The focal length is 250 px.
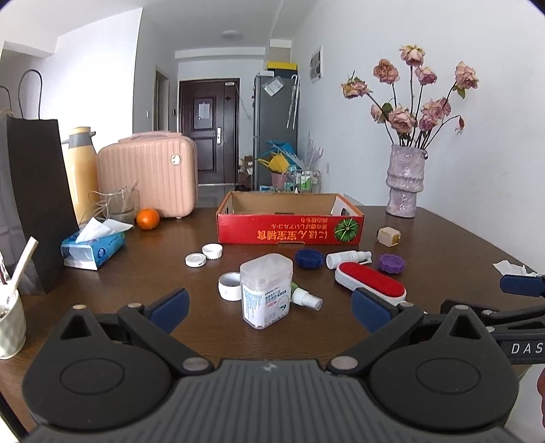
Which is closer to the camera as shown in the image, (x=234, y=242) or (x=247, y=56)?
(x=234, y=242)

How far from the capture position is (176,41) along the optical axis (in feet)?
10.415

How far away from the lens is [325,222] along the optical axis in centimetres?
54.1

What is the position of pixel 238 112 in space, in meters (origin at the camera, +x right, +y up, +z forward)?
(-0.625, 2.195, 4.497)

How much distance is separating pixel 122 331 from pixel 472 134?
972mm

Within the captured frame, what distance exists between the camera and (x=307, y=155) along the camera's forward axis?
2.754m

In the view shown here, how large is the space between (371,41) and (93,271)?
1.695m

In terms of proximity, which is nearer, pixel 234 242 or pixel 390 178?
pixel 234 242

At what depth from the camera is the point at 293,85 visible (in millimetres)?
2880

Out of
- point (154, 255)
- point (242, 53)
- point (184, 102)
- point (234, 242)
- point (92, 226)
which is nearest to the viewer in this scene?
point (92, 226)

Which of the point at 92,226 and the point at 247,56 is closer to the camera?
the point at 92,226

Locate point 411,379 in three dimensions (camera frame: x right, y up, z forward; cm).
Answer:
(3.5, -3.8, 4.8)

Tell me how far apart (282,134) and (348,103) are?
160.2 cm

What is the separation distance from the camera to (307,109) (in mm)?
2647

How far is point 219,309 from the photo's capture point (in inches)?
13.62

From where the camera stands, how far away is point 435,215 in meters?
0.814

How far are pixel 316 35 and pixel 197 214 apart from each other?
2410mm

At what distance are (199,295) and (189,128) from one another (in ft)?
15.645

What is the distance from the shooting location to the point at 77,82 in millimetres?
2011

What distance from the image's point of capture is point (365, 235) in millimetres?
619

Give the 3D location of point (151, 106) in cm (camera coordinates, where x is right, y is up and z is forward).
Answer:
(-166.5, 167.7, 298.6)

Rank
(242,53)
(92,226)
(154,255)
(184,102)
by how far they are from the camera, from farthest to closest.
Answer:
1. (184,102)
2. (242,53)
3. (154,255)
4. (92,226)

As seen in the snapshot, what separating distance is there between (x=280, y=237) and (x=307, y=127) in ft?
7.970
